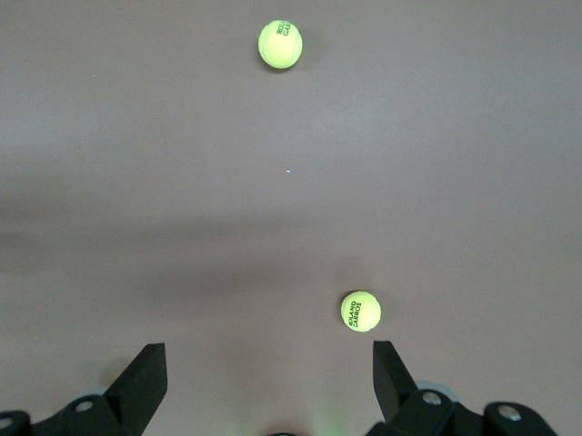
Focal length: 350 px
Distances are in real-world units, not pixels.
1. How far from point <49, 193> is point <215, 195>?
30.0 centimetres
2. Does point <215, 195> sit beyond the 130 centimetres mark from the camera? Yes or no?
no
3. Depth estimate for point <546, 241>, please.
62.5 centimetres
4. is point <100, 257> closer than 100 centimetres to the camera
Yes or no?
yes
